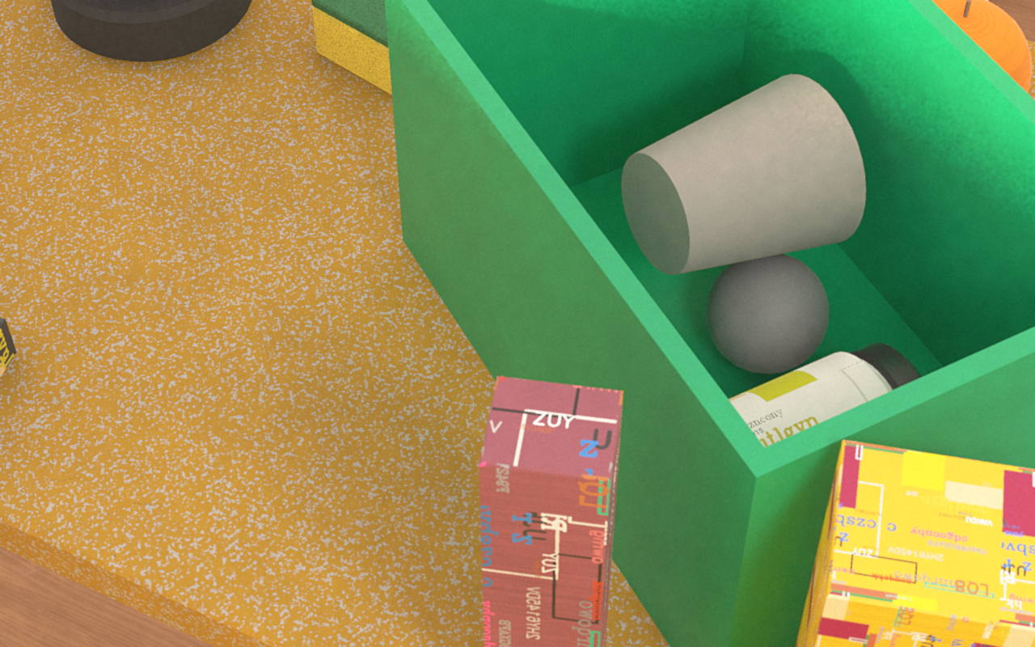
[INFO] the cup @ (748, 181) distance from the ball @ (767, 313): 6.5 centimeters.
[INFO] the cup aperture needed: 6.9 centimeters.
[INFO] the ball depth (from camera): 81.5 centimeters.
